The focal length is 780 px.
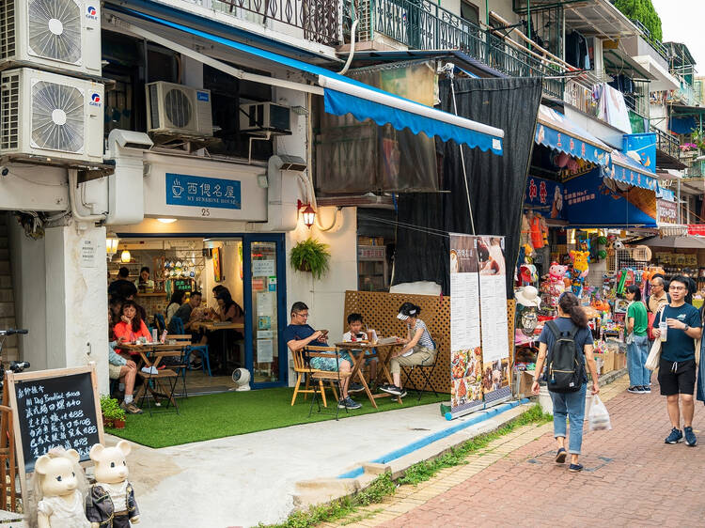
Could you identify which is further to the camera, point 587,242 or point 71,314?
point 587,242

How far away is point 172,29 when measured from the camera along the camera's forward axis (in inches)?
384

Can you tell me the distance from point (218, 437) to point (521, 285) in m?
6.57

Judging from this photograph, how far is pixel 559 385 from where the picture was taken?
303 inches

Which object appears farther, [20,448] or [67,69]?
[67,69]

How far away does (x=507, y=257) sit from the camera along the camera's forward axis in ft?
37.9

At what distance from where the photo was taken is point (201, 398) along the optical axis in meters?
11.3

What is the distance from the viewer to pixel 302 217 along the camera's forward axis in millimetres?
12672

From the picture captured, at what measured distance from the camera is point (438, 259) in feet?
40.8

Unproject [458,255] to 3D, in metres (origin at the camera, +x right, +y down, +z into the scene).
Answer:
(1.30, -0.11, 9.62)

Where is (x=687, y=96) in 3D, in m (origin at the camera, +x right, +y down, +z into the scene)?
(15.02, -7.52, 35.09)

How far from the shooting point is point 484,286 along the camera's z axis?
10.3 meters

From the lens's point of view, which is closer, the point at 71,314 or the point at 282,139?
the point at 71,314

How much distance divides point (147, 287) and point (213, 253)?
5.92ft

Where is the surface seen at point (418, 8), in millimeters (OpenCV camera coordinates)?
(1156, -4453, 13656)

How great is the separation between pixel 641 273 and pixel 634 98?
960 centimetres

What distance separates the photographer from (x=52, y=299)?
937 centimetres

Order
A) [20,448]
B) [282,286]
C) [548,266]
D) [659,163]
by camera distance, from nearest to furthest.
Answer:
[20,448]
[282,286]
[548,266]
[659,163]

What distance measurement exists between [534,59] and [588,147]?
5718 millimetres

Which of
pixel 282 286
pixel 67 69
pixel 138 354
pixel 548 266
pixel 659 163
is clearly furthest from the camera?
pixel 659 163

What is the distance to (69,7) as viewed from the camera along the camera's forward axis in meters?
8.15

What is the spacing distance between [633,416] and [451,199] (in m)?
4.13

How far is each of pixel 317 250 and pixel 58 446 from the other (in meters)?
7.16
